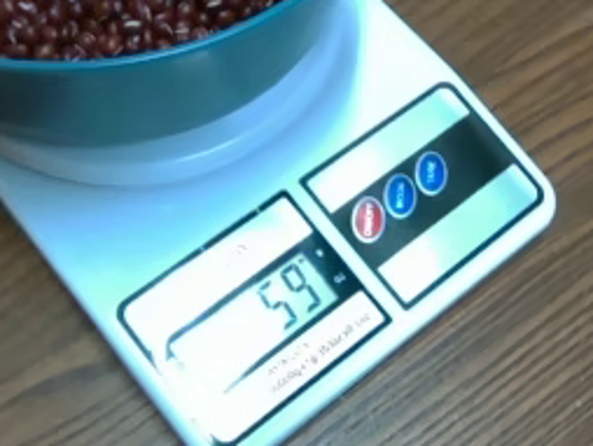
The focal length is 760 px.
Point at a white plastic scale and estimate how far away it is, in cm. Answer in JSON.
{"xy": [255, 274], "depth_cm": 24.0}
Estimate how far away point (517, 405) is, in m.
0.25
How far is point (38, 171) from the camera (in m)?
0.24
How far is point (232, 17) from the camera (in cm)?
24.7
